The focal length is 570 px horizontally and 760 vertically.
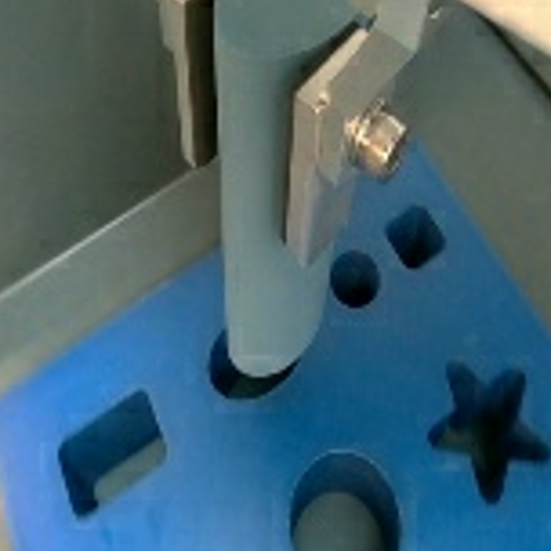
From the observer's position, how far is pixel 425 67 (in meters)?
0.38

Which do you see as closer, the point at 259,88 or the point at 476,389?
the point at 259,88

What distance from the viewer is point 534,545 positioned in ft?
0.71

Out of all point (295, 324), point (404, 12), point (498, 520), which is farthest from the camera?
point (498, 520)

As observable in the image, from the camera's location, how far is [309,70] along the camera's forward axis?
4.59 inches

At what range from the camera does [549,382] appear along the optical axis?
0.792 ft

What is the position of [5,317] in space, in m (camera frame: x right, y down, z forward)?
(-0.159, 0.018, 0.321)

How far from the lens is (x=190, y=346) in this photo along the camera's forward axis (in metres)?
0.25

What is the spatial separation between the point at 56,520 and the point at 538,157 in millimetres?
302

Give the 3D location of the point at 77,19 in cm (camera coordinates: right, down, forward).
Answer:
(-10.0, -9.7, 28.2)

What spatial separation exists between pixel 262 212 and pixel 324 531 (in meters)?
0.16

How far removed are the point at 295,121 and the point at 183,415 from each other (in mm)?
150

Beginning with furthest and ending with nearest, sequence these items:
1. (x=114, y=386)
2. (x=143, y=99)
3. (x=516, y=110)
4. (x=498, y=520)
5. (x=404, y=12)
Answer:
1. (x=516, y=110)
2. (x=143, y=99)
3. (x=114, y=386)
4. (x=498, y=520)
5. (x=404, y=12)

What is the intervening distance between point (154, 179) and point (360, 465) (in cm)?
18.6

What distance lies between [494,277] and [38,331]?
0.24 meters

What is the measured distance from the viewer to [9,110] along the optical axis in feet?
0.93

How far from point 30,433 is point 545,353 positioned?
8.79 inches

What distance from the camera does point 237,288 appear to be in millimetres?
166

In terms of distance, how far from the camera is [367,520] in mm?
268

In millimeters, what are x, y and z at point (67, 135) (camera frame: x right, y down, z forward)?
(-115, -58, 306)

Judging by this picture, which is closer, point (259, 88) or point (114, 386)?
point (259, 88)

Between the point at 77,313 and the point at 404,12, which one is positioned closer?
the point at 404,12

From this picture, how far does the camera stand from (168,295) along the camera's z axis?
0.27 metres
